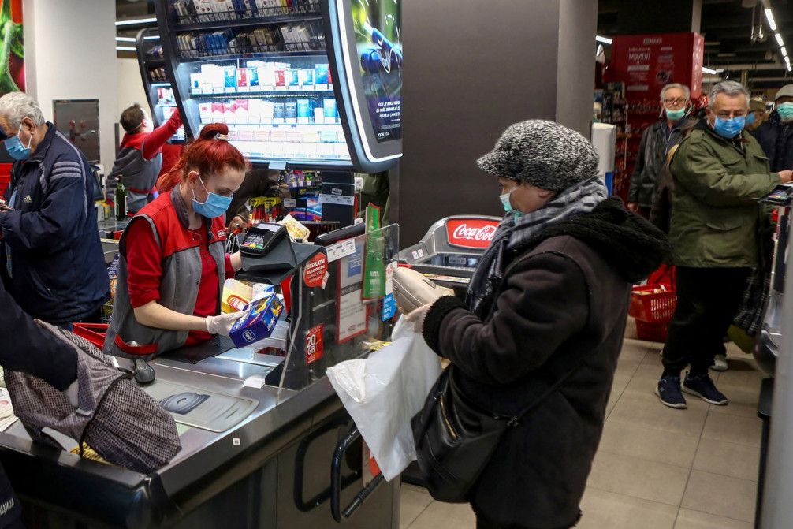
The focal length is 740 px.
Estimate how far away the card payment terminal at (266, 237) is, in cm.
232.8
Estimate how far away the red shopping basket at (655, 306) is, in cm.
565.6
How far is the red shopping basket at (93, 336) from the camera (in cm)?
271.7
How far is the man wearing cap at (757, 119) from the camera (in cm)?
716.8
